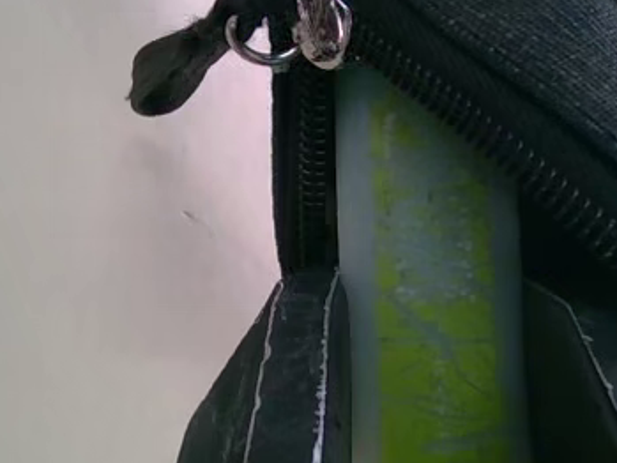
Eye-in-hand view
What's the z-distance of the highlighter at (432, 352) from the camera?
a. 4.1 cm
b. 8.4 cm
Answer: b. 8.4 cm
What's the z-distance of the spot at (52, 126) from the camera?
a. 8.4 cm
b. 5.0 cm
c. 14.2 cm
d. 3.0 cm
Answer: c. 14.2 cm
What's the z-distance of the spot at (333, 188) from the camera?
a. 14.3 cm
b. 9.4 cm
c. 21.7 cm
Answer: b. 9.4 cm
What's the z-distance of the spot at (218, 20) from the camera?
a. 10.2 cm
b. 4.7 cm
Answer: a. 10.2 cm
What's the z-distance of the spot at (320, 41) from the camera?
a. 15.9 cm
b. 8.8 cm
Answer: b. 8.8 cm
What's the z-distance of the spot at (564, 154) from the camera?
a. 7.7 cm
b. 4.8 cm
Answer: a. 7.7 cm
